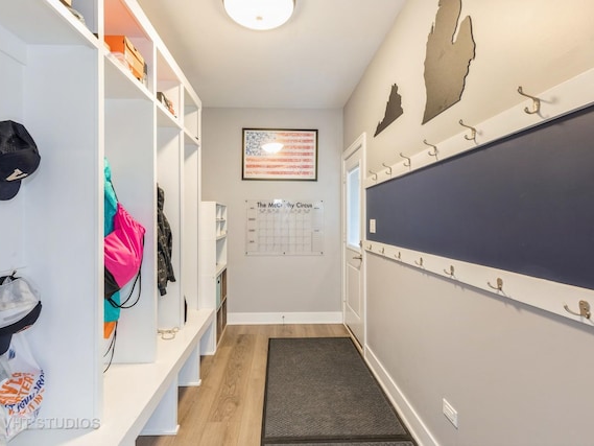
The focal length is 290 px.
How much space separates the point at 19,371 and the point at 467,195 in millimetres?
1890

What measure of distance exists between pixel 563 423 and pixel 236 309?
3155 mm

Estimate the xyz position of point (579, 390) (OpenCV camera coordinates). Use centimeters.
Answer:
(79, 47, 86)

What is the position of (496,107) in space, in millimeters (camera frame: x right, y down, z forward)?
(764, -446, 1168)

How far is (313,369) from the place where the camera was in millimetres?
2539

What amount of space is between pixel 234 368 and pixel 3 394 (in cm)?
178

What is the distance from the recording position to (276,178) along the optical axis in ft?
12.0

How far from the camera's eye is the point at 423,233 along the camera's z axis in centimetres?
170

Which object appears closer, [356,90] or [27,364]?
[27,364]

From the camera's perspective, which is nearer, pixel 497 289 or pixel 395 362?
pixel 497 289

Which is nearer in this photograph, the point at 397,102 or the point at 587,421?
the point at 587,421

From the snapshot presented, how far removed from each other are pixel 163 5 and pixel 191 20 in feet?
0.64

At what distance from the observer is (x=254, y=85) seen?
302 cm

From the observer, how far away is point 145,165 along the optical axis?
1564 mm

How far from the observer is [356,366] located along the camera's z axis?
261cm

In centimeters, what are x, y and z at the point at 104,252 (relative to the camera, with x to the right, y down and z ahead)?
(-87, 13, 130)

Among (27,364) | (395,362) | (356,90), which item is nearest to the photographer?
(27,364)

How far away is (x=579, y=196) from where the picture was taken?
0.85m

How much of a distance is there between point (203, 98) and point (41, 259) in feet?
9.02

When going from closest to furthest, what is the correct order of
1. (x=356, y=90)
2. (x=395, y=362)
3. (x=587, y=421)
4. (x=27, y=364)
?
(x=587, y=421), (x=27, y=364), (x=395, y=362), (x=356, y=90)

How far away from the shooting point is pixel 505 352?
3.67 feet

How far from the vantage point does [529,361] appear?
1.02 m

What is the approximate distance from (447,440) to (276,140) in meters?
3.17
